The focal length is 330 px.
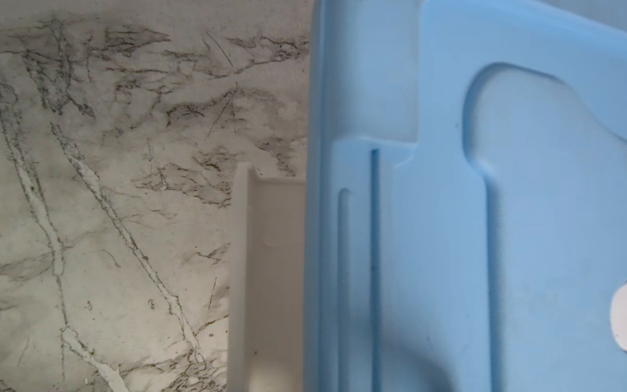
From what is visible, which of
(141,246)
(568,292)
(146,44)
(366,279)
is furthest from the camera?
(146,44)

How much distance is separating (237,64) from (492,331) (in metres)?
0.24

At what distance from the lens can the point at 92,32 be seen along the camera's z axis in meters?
0.24

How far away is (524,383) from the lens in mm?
91

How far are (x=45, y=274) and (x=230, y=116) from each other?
0.15 meters

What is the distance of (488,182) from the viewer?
9.9 cm

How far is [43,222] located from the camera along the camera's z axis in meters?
0.21

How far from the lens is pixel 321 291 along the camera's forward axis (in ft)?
0.25

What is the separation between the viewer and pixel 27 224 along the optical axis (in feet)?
0.68

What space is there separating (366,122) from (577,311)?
3.70 inches

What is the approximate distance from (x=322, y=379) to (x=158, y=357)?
0.19 m

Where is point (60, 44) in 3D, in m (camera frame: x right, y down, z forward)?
(-0.159, -0.088, 0.233)

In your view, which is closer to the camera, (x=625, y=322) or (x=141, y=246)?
(x=625, y=322)

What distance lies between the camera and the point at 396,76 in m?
0.09

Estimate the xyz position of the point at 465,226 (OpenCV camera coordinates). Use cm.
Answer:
(4.5, 0.9, 9.3)

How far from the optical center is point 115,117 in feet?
0.76

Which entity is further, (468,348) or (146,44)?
(146,44)

